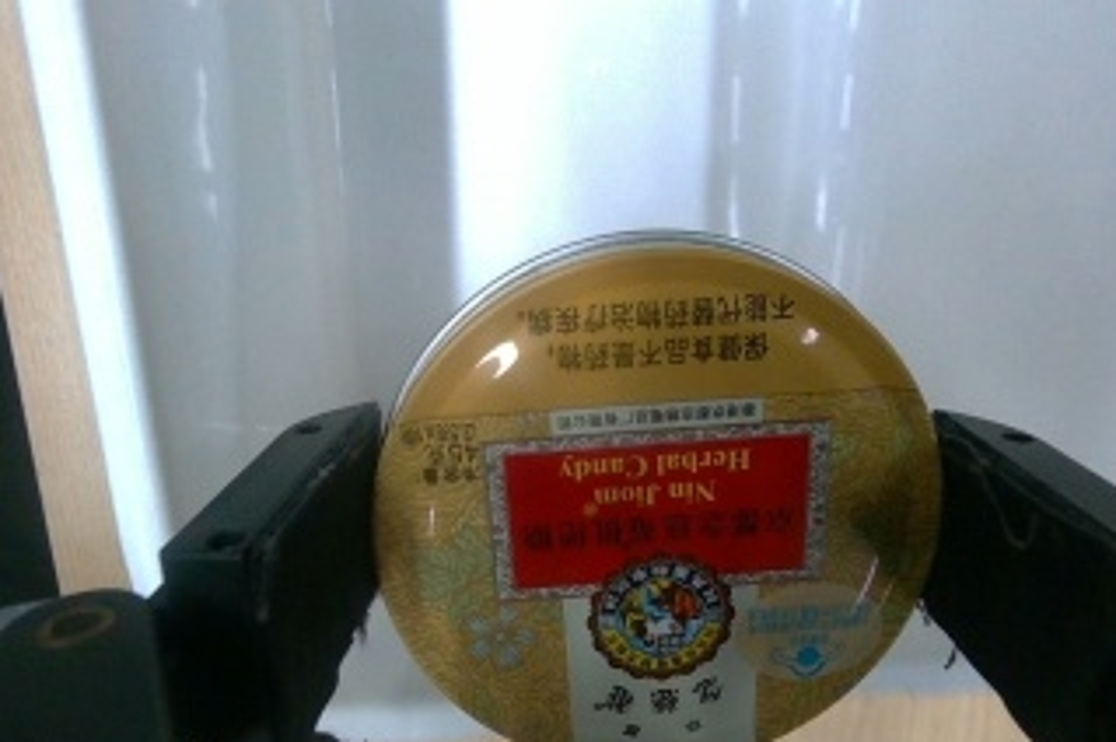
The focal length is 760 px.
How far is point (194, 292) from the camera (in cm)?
21.6
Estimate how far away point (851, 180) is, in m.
0.23
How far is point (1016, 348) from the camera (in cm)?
25.8
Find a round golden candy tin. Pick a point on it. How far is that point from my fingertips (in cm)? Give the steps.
Where the fingertips would meet: pixel (632, 478), depth ≈ 11.2 cm
Round golden candy tin: pixel (659, 470), depth ≈ 8.3 cm
Forward = object depth - fingertip depth = 8.3 - 11.2 = -2.9 cm
Right of the fingertips ≈ 0.1 cm
Down from the fingertips ≈ -0.3 cm
Straight-line distance = sqrt(forward^2 + right^2 + down^2) = sqrt((-2.9)^2 + 0.1^2 + (-0.3)^2) = 2.9 cm
